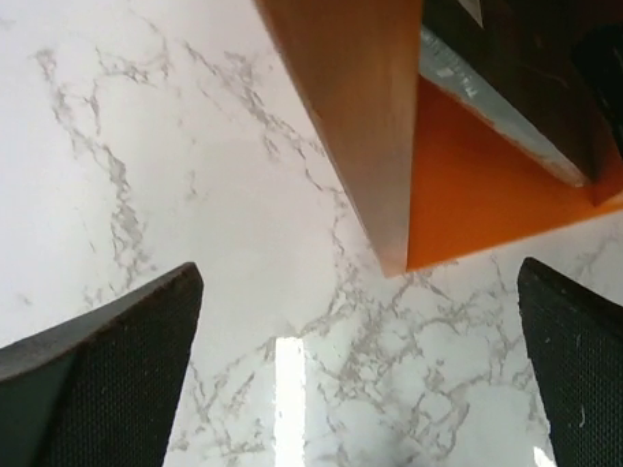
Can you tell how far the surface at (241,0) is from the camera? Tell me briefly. It's about 34.6 centimetres away.
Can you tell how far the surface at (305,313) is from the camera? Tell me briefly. It's about 30.7 centimetres away.
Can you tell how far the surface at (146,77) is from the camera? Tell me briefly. It's about 34.8 centimetres away.
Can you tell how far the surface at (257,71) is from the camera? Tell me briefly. It's about 33.6 centimetres away.
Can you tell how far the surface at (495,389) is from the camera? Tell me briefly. It's about 28.2 centimetres away.
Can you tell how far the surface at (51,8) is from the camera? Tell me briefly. It's about 36.9 centimetres away.
